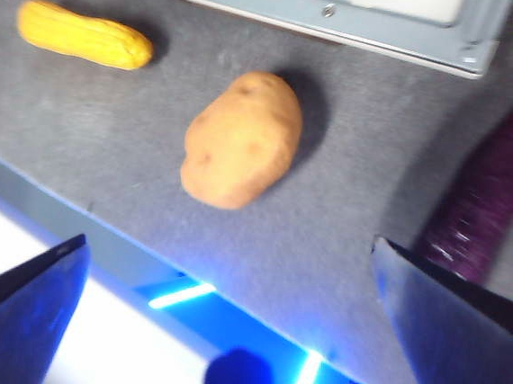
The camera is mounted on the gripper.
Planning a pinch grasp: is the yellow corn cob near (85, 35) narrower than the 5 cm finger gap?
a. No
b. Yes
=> b
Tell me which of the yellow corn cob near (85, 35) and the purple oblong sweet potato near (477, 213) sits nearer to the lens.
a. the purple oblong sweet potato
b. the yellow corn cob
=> a
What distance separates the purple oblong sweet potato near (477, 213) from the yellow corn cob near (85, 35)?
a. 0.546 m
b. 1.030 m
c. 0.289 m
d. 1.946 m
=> c
